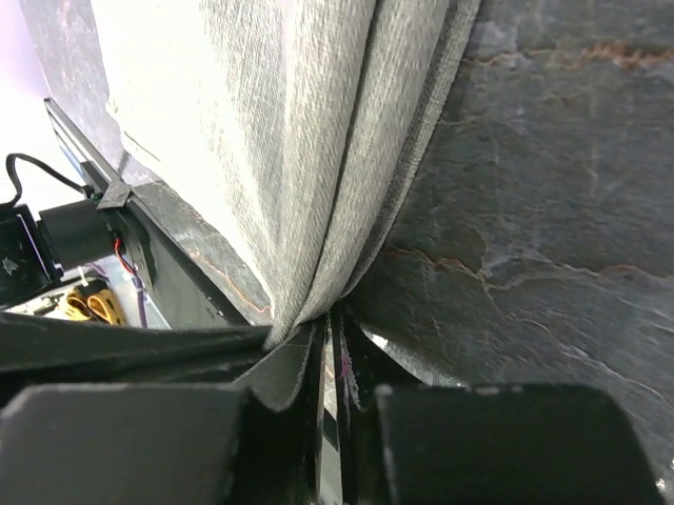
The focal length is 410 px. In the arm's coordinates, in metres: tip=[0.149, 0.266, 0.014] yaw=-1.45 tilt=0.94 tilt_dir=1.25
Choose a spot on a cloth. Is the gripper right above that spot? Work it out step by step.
Cloth: pixel (335, 78)
Where the gripper would land: (340, 305)
Gap right in the picture ≈ 0.023 m
Gap up in the picture ≈ 0.082 m
Picture right, in the arm's axes = (cos(yaw), sin(yaw)) = (cos(-1.45), sin(-1.45)) = (0.121, -0.993)
Picture up, in the arm's axes = (-sin(yaw), cos(yaw)) = (0.993, 0.121)
Move = gap right × picture right + gap up × picture up = 0.023 × (0.121, -0.993) + 0.082 × (0.993, 0.121) = (0.084, -0.013) m
Goal = tip + move = (0.149, 0.266) + (0.084, -0.013) = (0.233, 0.253) m
Length of the move = √(0.084² + (-0.013)²) = 0.085 m
Lined up (within 0.02 m)? 0.085 ≥ 0.02, so no
